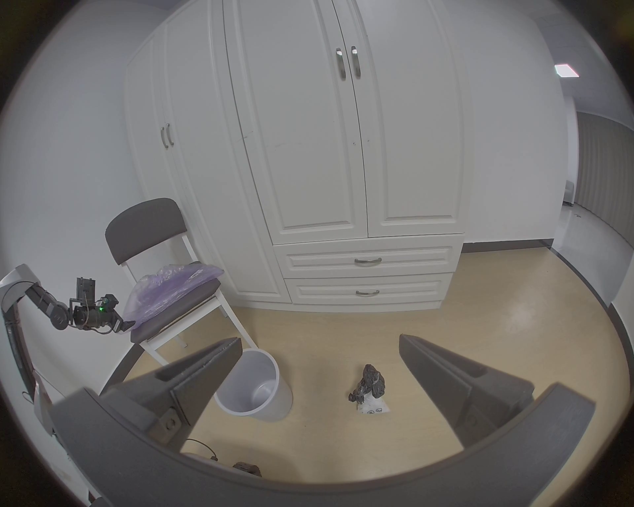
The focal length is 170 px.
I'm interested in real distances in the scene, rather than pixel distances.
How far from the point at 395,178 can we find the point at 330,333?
0.731m

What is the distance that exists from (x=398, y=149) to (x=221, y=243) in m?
0.850

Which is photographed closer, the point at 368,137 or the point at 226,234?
the point at 368,137

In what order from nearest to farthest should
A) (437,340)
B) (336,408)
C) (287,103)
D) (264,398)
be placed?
(287,103), (336,408), (264,398), (437,340)

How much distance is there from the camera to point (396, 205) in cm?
55.2

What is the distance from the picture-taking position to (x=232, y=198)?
64.4 cm

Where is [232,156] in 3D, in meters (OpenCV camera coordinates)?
(-0.318, -0.366, 0.552)

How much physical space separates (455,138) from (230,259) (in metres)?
1.073

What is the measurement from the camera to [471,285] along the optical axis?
840 millimetres

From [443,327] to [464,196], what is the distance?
1.986ft

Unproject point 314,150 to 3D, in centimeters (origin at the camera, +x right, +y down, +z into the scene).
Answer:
(-0.6, -33.9, 50.6)

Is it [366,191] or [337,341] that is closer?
[366,191]

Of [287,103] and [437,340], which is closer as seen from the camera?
[287,103]

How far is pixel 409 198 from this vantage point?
0.531 metres

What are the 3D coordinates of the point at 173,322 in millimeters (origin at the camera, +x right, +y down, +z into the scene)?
(-496, 237, 458)

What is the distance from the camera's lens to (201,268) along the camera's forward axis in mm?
591

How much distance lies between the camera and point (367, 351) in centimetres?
68.1

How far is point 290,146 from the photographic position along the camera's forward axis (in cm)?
51.0

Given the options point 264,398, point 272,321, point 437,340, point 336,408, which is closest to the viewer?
point 336,408

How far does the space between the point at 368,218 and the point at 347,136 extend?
284 millimetres

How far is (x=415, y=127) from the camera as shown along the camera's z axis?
409 millimetres

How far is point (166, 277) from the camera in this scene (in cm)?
58.2

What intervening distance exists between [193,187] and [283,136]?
0.482m
